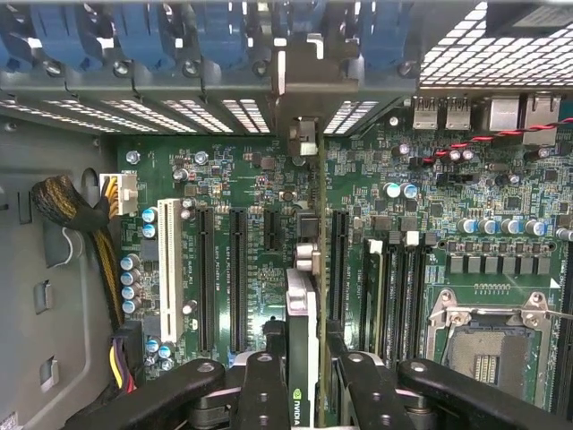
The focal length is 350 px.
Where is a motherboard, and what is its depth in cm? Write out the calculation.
Pixel: (442, 250)
Opposite edges: (122, 232), (566, 266)
Apparent size = √((566 − 122)² + (266 − 232)²) = 445 px
Actual size ≈ 27.7 cm
Distance = focal length × actual size / apparent size = 350 × 27.7 / 445 = 21.8 cm
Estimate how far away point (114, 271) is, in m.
0.215
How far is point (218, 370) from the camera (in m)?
0.101
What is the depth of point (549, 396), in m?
0.225
